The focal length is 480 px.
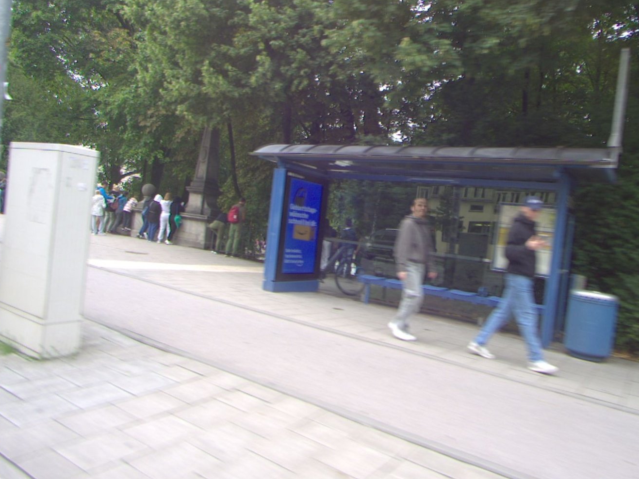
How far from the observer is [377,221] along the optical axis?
31.7 ft

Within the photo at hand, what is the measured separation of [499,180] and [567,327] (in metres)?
2.55

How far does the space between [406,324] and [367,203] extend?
4.30 meters

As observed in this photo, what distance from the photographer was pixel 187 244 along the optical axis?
16.2 metres

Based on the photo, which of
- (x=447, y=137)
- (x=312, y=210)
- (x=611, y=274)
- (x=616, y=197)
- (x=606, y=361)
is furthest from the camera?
(x=312, y=210)

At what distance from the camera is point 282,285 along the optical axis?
8.62 metres

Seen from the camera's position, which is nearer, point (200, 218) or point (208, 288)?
point (208, 288)

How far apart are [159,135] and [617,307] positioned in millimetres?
16296

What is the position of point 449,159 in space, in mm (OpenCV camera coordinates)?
(1783, -1060, 6438)

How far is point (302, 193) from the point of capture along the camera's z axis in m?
8.86

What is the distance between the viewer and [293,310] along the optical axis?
6.80 m

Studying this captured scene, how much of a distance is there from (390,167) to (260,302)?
392 centimetres

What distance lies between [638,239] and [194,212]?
504 inches

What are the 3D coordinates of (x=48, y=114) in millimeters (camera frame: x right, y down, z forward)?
(-15612, -6997, 29534)

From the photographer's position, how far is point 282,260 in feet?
28.0

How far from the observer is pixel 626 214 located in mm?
6634

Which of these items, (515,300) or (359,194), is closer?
(515,300)

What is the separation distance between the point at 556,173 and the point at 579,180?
0.34m

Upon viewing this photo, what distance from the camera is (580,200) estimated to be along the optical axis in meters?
7.39

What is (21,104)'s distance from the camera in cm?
2810

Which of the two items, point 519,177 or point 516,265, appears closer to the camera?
point 516,265

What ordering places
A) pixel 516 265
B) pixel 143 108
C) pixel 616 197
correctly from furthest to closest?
pixel 143 108, pixel 616 197, pixel 516 265

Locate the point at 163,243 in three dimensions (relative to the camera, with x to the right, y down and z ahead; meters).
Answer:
(-4.94, 0.12, 15.87)
